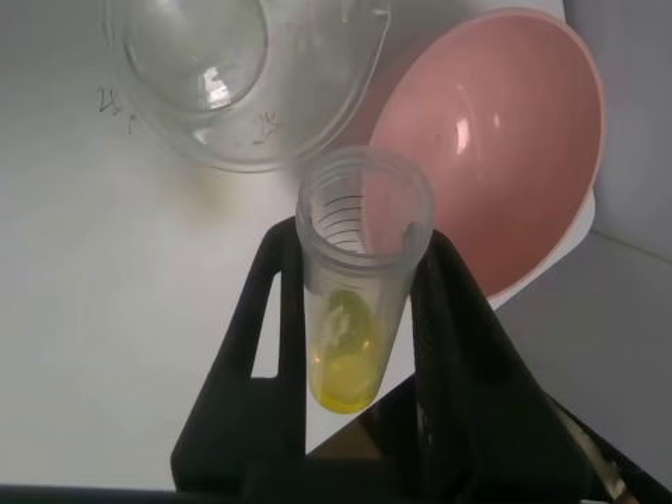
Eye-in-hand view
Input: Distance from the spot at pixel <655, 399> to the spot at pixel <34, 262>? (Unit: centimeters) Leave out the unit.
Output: 56.4
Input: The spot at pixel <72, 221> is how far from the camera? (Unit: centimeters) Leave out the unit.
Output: 22.4
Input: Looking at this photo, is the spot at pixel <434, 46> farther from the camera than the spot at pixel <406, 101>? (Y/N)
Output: N
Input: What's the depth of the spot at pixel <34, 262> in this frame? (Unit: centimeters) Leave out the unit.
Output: 22.3
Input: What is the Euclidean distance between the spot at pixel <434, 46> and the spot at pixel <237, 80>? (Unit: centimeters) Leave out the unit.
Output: 9.8
